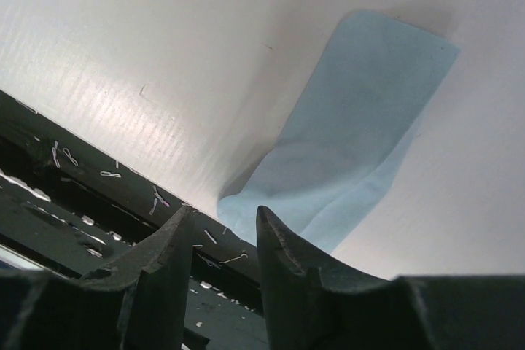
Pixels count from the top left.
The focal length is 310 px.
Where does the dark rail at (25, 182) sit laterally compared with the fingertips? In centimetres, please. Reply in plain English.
The left/right gap between the gripper fingers and the dark rail at (25, 182) measures 10.9 cm to the left.
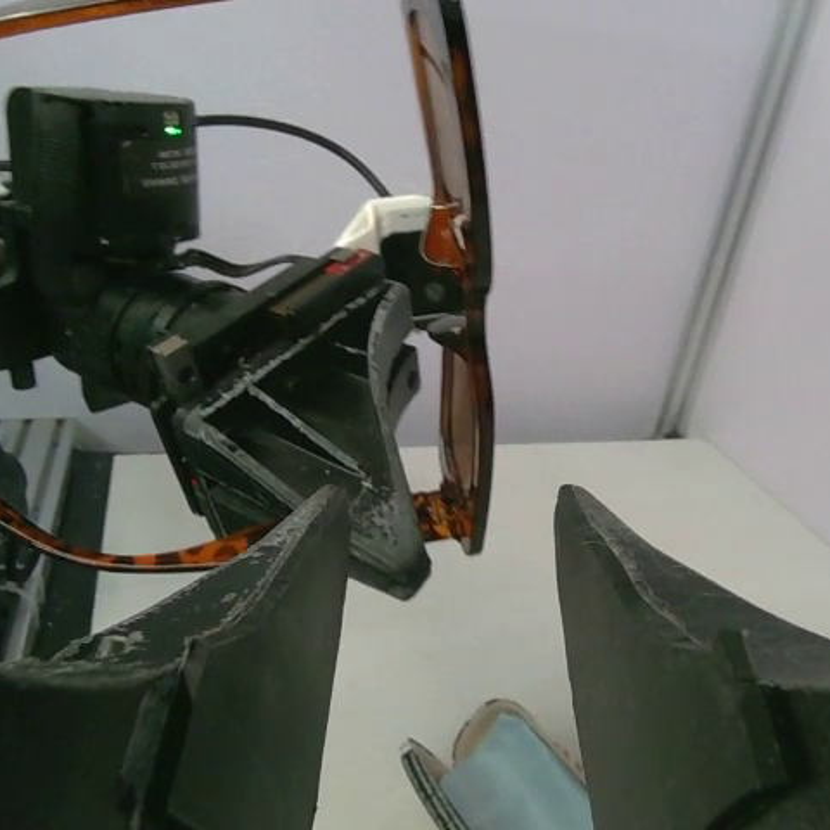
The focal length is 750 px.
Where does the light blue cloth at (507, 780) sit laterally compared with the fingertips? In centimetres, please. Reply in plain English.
The left/right gap between the gripper fingers and the light blue cloth at (507, 780) measures 2.9 cm to the right.
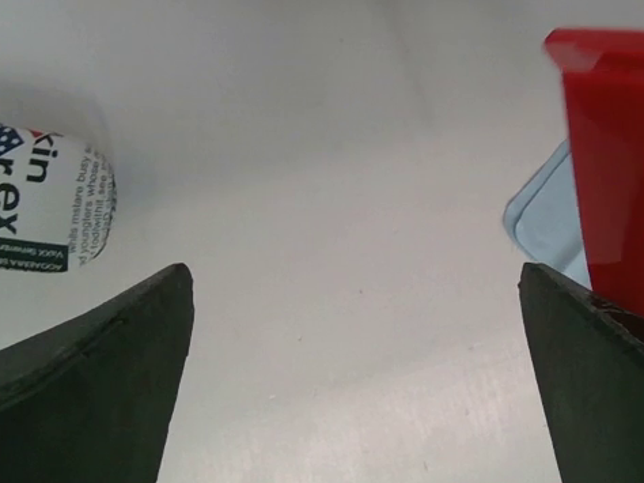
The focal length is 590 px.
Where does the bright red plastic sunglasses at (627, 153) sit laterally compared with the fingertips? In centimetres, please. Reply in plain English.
The left/right gap between the gripper fingers and the bright red plastic sunglasses at (627, 153) measures 4.6 cm to the right.
